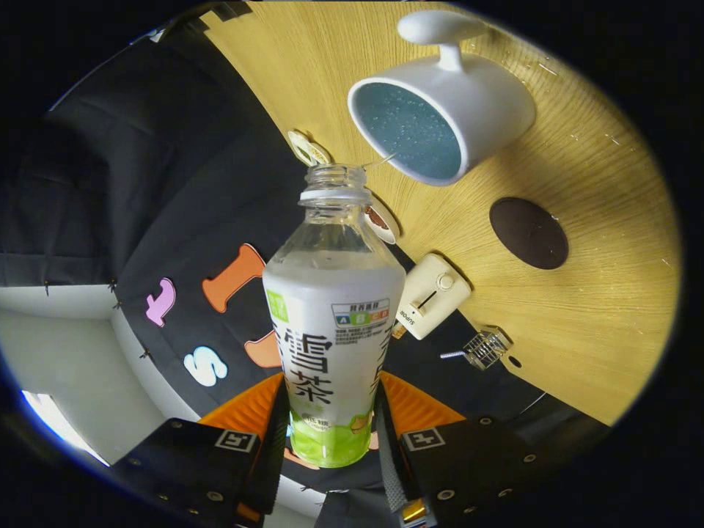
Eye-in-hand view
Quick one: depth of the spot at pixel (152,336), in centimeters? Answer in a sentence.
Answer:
The depth of the spot at pixel (152,336) is 89.5 centimeters.
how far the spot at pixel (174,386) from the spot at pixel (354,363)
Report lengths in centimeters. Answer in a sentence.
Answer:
The segment joining the spot at pixel (174,386) and the spot at pixel (354,363) has a length of 142.0 centimeters.
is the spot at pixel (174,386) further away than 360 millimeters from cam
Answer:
Yep.
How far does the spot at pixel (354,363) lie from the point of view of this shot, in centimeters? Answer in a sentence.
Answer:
The z-distance from the camera to the spot at pixel (354,363) is 8.7 centimeters.
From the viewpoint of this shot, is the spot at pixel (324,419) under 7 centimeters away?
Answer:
Nope.
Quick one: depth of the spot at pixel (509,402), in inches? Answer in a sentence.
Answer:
The distance between the lens and the spot at pixel (509,402) is 25.6 inches.
